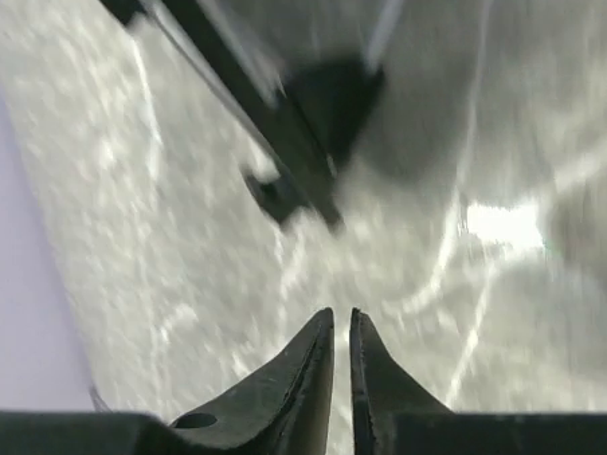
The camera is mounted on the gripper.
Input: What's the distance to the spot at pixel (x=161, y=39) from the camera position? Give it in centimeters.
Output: ~30.7 centimeters
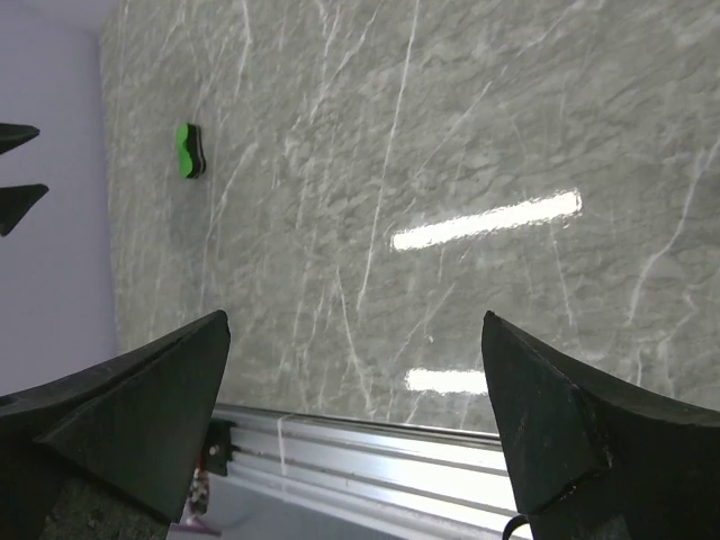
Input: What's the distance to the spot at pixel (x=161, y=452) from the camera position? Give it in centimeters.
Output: ~10.2 centimeters
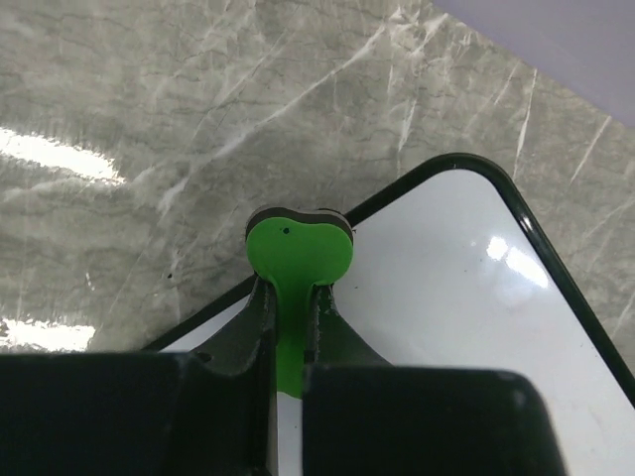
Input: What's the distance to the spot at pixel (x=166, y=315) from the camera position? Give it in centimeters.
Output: ~20.3 centimeters
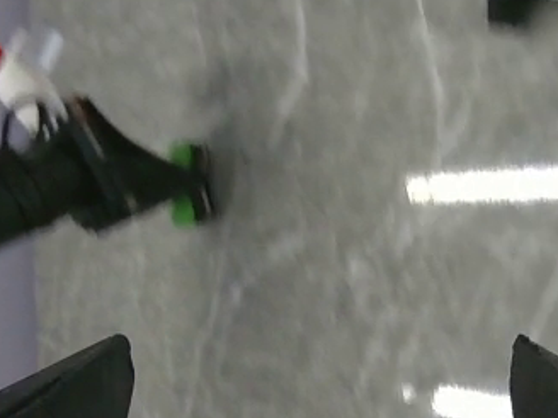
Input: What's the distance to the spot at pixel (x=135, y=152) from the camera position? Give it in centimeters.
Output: ~55.0 centimeters
